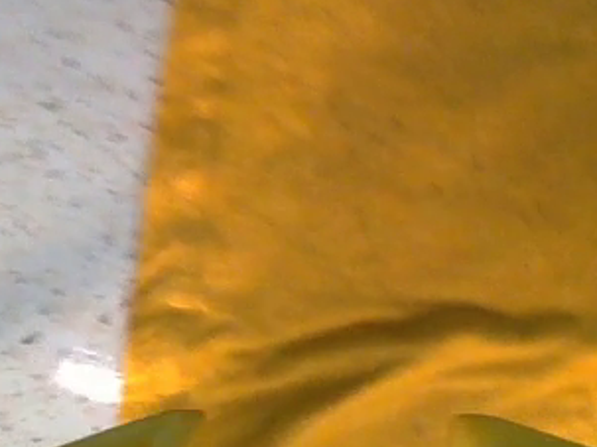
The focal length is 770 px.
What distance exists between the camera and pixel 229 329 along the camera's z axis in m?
0.259

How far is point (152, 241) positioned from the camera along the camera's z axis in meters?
0.255

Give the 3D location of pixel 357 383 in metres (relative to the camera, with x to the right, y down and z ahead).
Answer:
(0.020, 0.053, 0.262)

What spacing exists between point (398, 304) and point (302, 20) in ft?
0.322

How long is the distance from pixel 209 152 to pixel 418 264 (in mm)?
78

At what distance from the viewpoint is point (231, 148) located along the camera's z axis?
0.817ft

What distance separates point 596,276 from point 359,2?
0.392ft

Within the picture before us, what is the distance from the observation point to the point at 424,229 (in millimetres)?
253

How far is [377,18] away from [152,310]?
0.121 metres

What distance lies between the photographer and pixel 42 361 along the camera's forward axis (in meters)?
0.265

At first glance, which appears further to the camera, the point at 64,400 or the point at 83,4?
the point at 64,400

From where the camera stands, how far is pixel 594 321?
258 mm

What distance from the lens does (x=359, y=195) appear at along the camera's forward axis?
0.825ft

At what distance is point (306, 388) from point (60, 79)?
0.428 ft

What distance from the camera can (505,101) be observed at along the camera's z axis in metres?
0.244

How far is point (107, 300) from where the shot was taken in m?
0.261

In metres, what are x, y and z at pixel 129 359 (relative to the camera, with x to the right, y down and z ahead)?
(-0.057, 0.045, 0.263)

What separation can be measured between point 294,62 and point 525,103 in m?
0.076

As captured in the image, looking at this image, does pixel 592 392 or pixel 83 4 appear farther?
pixel 592 392

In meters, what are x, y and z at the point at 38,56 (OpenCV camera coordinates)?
(-0.084, -0.054, 0.246)
